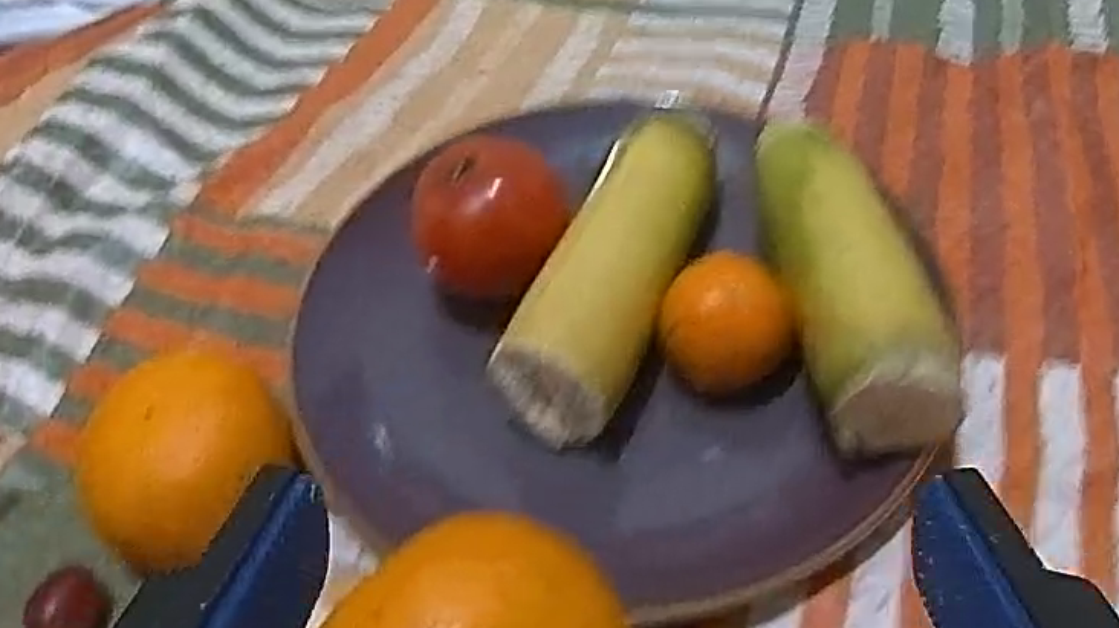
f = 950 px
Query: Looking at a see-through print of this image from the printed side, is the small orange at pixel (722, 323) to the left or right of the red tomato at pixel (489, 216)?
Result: right
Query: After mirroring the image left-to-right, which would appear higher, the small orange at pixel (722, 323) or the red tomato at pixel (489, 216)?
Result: the red tomato
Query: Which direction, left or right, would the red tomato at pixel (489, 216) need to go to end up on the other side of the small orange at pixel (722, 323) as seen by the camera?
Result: right
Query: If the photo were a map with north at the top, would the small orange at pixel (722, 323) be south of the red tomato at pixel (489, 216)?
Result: yes
